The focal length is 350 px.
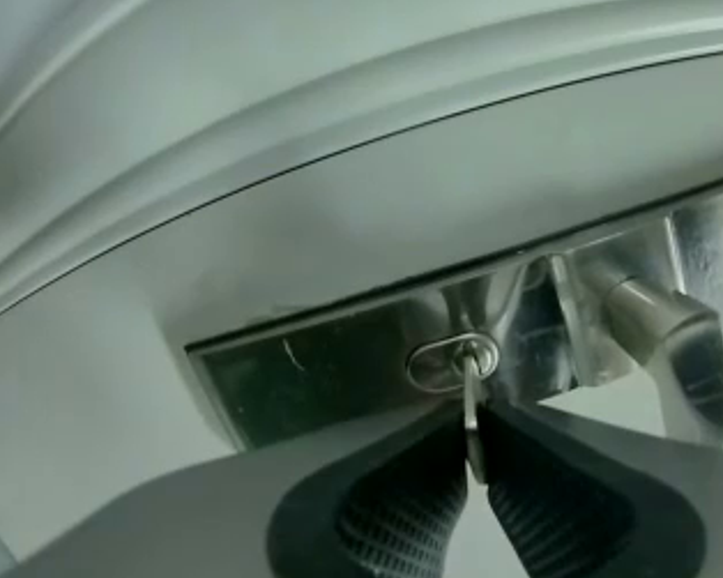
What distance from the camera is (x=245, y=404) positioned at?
16.8 cm

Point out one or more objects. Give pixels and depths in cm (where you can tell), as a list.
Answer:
- lever handle [680, 351]: 7.0 cm
- white door [415, 19]: 10.2 cm
- silver lock plate [302, 371]: 15.3 cm
- small metal key [468, 397]

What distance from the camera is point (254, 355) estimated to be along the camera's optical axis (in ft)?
0.517

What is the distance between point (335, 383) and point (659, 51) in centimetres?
19.7

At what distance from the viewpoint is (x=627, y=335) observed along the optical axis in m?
0.098

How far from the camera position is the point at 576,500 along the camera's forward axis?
0.201ft

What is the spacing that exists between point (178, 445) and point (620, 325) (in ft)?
0.775

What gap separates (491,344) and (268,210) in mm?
105

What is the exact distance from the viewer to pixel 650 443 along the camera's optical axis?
0.200ft

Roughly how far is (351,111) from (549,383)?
13.5 centimetres

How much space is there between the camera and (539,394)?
5.14 inches

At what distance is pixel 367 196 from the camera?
13.4 centimetres

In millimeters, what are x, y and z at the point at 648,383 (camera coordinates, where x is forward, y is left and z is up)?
(130, -133, -52)

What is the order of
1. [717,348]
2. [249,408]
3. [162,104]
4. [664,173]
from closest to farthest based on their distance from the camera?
[717,348] → [664,173] → [162,104] → [249,408]

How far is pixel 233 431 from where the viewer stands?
177 mm

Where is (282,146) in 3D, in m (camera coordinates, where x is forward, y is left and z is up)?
(0.134, 0.033, 0.055)

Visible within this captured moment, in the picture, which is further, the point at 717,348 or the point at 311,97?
the point at 311,97

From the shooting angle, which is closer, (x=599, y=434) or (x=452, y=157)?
(x=599, y=434)
